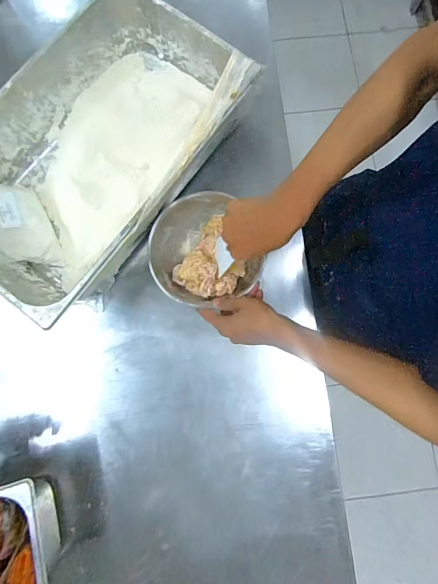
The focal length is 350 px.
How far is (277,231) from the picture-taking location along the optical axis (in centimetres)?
43.1

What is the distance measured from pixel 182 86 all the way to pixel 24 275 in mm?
475

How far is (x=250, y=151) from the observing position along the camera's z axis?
2.184ft

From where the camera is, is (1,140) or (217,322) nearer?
(217,322)

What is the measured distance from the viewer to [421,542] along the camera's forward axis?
171.3 centimetres

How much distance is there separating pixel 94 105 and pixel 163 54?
7.11 inches

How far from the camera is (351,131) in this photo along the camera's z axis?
0.38 metres

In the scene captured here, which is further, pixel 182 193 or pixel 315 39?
pixel 315 39

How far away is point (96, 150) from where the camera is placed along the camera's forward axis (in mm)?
674

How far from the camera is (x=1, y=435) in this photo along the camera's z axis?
698mm

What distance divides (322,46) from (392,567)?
241.1cm

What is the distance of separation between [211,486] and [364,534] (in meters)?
1.38

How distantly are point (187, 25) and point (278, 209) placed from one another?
1.296ft

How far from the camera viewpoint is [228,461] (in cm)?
65.3

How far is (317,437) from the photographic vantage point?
0.65m

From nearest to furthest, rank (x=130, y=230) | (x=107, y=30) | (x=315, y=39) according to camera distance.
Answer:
(x=130, y=230) → (x=107, y=30) → (x=315, y=39)

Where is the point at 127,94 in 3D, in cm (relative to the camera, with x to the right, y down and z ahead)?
(-18.8, -42.0, 67.6)

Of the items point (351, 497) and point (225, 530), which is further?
point (351, 497)

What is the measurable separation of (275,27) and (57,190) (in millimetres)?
1537

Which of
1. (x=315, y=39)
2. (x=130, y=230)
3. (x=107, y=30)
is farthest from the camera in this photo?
(x=315, y=39)

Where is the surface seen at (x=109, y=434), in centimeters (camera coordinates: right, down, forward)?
(-18.1, 22.6, 67.2)

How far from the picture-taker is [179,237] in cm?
65.4

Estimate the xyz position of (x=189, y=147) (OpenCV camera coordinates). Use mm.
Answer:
(-45, -236, 525)
